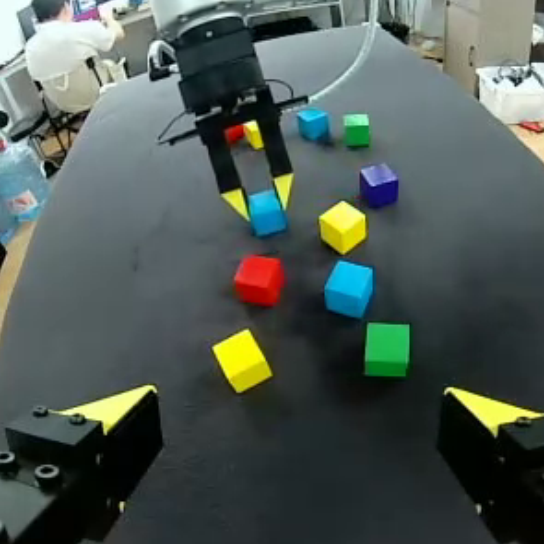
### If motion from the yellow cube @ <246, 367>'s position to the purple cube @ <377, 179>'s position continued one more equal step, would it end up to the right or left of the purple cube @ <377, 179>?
Right

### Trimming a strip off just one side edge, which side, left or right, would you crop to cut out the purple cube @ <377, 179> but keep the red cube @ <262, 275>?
Right

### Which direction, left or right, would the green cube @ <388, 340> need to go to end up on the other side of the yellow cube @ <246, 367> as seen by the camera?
Left

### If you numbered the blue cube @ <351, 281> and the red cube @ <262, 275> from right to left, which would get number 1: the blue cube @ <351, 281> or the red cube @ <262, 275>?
The blue cube

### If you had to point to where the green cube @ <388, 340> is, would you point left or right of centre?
Right

